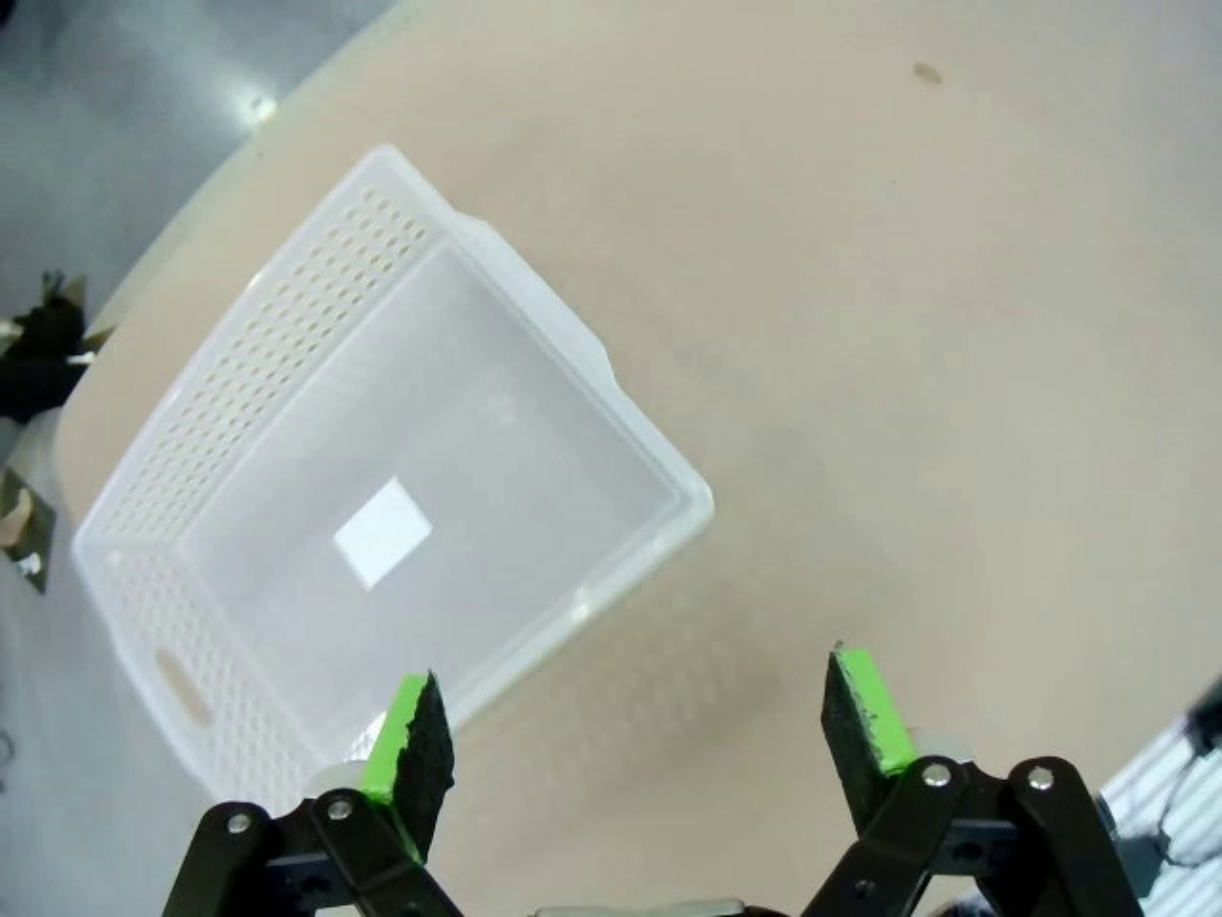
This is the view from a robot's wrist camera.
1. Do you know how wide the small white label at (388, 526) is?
3 centimetres
